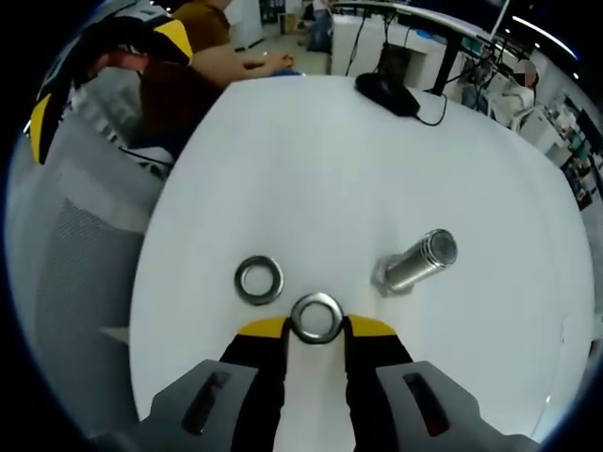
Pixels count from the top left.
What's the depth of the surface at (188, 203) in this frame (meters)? The depth is 0.167 meters.
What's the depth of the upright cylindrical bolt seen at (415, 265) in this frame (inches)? Depth: 3.4 inches.
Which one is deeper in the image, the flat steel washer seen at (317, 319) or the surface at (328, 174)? Looks like the surface at (328, 174).
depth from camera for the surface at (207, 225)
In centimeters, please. Around 15.6 centimeters.
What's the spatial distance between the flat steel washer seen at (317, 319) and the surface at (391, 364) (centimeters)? Around 6.8 centimeters, point to point.
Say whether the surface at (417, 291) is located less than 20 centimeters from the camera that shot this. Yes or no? Yes.
